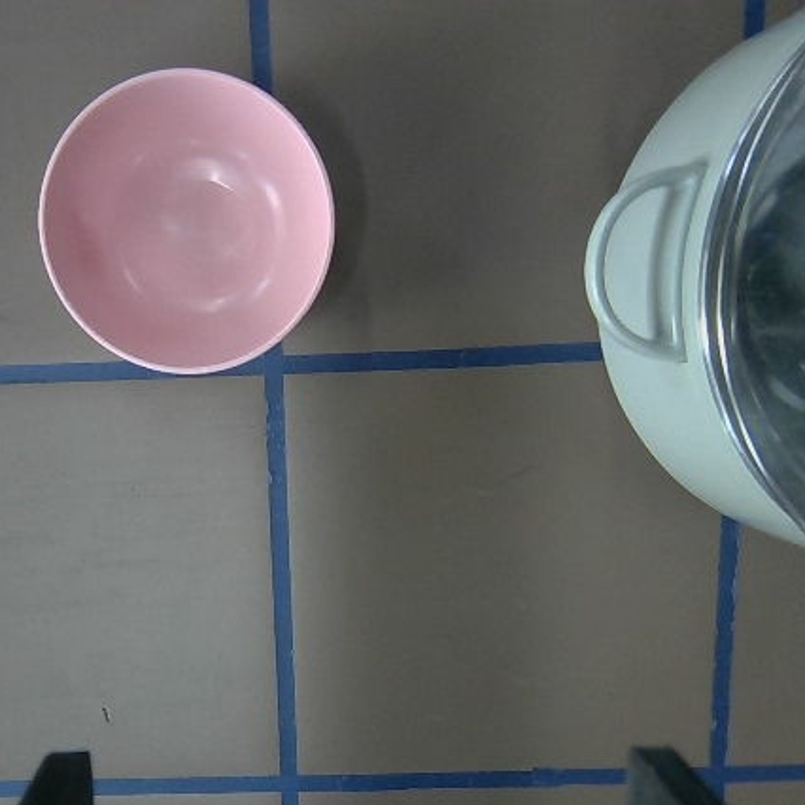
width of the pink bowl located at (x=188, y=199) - 5.3 inches
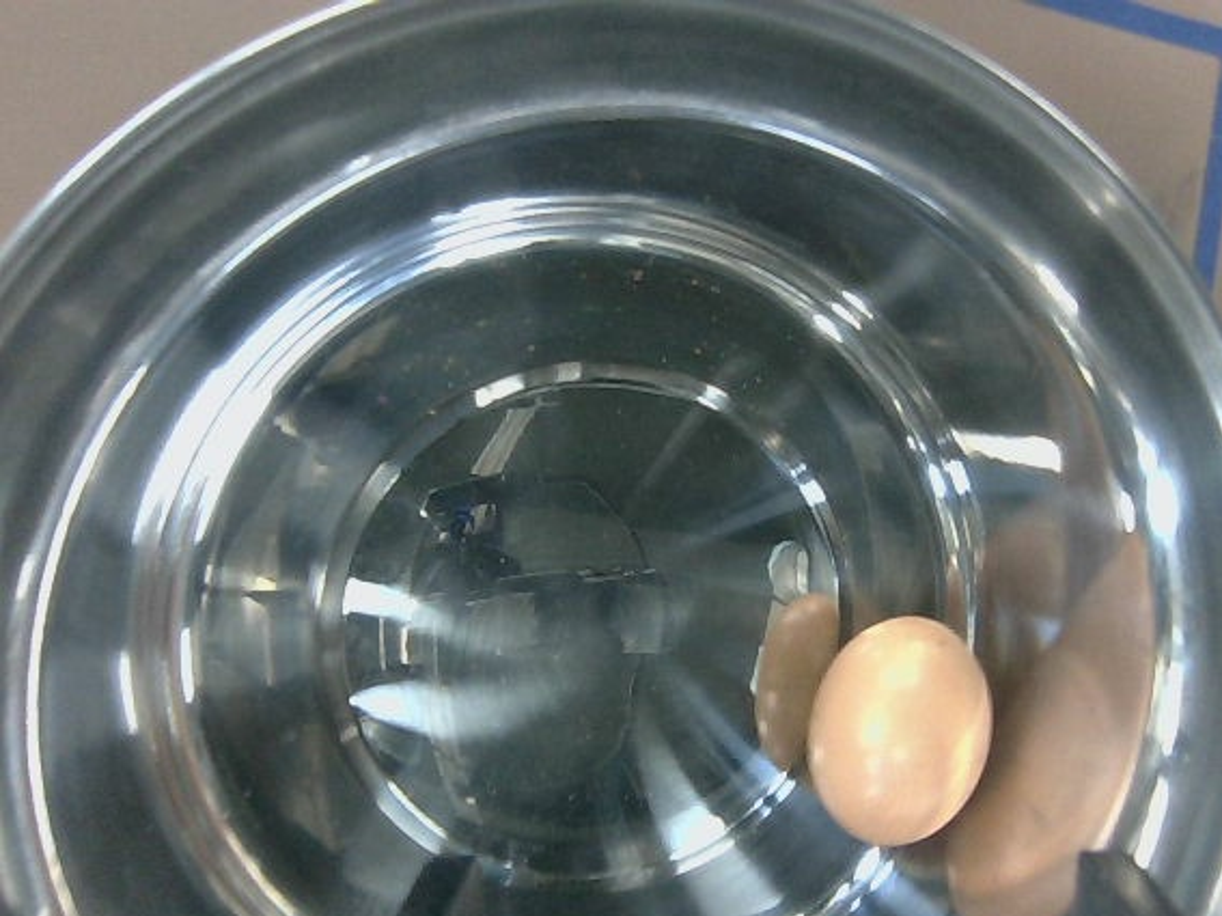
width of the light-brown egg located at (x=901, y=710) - 1.7 inches
